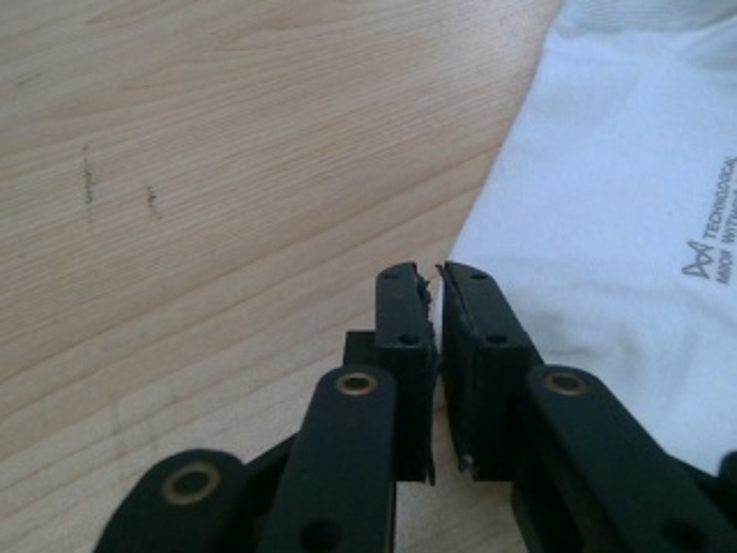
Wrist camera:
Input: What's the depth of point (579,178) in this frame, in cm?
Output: 14.0 cm
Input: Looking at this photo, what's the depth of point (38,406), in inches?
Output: 5.2 in
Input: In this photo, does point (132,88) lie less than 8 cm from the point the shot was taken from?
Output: no
